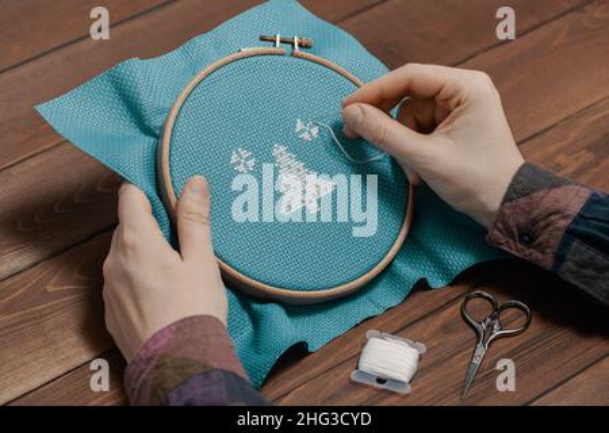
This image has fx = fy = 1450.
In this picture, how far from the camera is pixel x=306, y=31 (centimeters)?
113.1
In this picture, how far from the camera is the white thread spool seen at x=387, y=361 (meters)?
1.000
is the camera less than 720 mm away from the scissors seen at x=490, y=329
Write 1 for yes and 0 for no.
0
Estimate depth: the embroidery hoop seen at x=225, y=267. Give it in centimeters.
100.2
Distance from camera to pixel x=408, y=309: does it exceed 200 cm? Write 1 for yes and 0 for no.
0
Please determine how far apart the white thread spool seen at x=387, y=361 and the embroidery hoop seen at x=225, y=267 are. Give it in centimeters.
13.0
